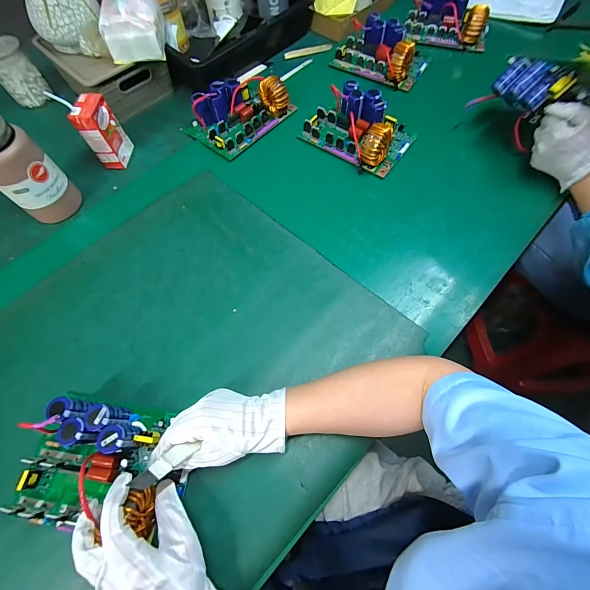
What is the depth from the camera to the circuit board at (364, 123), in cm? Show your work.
Opposite edges: (318, 106), (404, 153)
Physical size across the view ≈ 18.4 cm
Size in pixels = √((404 − 318)² + (153 − 106)²) = 98 px
Focal length ≈ 310 px
Depth = focal length × physical size ÷ size in pixels = 310 × 18.4 ÷ 98 = 58.2 cm
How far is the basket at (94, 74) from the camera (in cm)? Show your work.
Opposite edges: (32, 43), (169, 71)
Physical size across the view ≈ 29.9 cm
Size in pixels = √((169 − 32)² + (71 − 43)²) = 140 px
Depth = focal length × physical size ÷ size in pixels = 310 × 29.9 ÷ 140 = 66.2 cm
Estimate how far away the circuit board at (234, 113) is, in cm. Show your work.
Opposite edges: (197, 140), (278, 76)
Physical size across the view ≈ 20.6 cm
Size in pixels = √((278 − 197)² + (140 − 76)²) = 103 px
Depth = focal length × physical size ÷ size in pixels = 310 × 20.6 ÷ 103 = 62.0 cm
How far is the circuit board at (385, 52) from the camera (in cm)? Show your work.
Opposite edges: (347, 37), (428, 65)
Physical size across the view ≈ 18.6 cm
Size in pixels = √((428 − 347)² + (65 − 37)²) = 86 px
Depth = focal length × physical size ÷ size in pixels = 310 × 18.6 ÷ 86 = 67.0 cm
